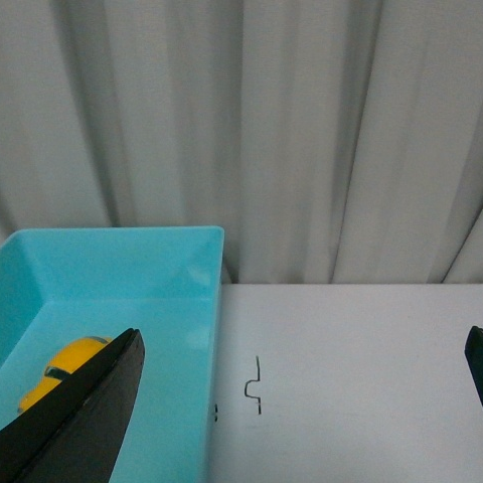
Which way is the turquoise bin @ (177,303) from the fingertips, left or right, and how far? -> Left: 11.3 cm
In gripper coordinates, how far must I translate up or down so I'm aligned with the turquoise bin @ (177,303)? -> Down: 24.1 cm
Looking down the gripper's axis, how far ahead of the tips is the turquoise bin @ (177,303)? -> 32.1 cm
